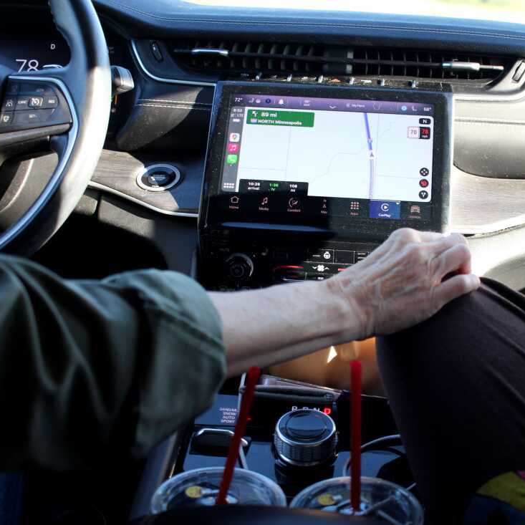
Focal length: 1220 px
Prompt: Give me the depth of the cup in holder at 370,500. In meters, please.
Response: 0.957 meters.

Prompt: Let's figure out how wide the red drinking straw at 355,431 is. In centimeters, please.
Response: 0.8 centimeters.

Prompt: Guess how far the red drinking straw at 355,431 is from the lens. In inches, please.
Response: 36.2 inches.

